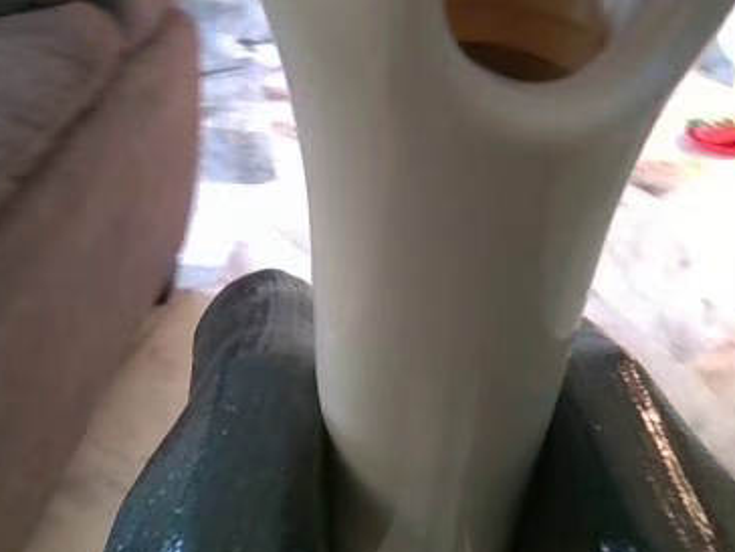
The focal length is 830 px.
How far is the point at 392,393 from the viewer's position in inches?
2.48

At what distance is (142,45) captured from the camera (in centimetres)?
95.3

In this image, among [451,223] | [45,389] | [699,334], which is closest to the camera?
[451,223]

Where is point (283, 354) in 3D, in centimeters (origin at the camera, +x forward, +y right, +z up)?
(7.2, -0.8, -0.7)

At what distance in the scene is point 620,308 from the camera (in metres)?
1.289

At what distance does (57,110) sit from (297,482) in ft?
2.588

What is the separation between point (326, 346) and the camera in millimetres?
65

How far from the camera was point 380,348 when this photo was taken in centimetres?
6.1

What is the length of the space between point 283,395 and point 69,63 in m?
0.823

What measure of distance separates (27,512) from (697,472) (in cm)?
83.3

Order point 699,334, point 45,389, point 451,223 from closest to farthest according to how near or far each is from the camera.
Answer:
1. point 451,223
2. point 45,389
3. point 699,334

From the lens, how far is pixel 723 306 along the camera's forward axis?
1.292m

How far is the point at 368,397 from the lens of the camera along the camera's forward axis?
0.064 metres

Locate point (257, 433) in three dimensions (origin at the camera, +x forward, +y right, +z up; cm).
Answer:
(6.3, -0.9, -1.2)

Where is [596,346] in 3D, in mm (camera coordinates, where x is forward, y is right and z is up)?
(78, 22, -7)

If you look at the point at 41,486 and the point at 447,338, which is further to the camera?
the point at 41,486

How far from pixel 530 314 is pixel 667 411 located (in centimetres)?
2.2

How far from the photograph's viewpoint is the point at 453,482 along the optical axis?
69 mm

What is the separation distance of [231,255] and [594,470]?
1.340 meters

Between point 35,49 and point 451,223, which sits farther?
point 35,49

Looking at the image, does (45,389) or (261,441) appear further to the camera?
(45,389)

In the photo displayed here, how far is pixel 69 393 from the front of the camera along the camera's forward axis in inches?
32.69
